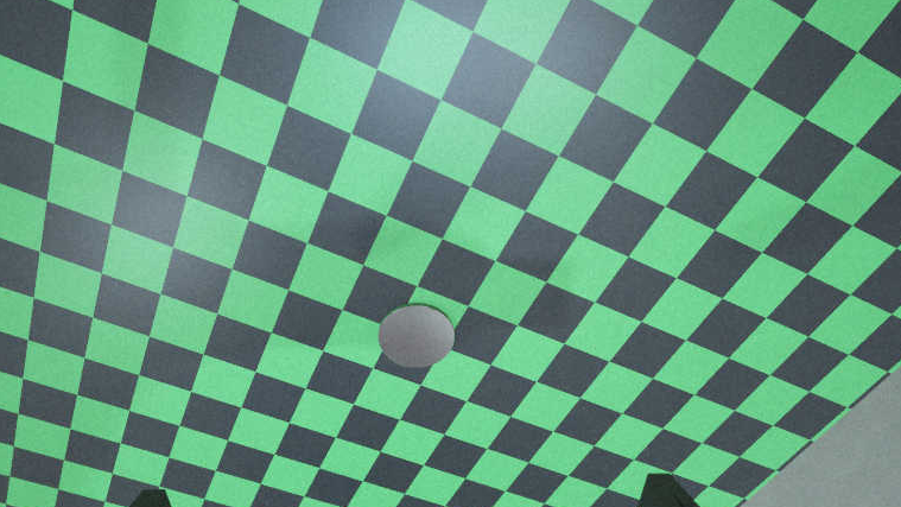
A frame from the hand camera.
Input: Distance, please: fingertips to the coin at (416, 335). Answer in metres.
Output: 0.063 m.
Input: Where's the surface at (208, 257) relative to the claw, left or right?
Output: Left.
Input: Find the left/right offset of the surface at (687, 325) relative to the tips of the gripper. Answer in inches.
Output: Right: 3.6 in.
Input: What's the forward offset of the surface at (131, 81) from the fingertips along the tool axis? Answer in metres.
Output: 0.067 m.
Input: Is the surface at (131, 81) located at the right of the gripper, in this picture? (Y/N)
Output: N.
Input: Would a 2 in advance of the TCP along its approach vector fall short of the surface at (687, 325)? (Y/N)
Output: Y.
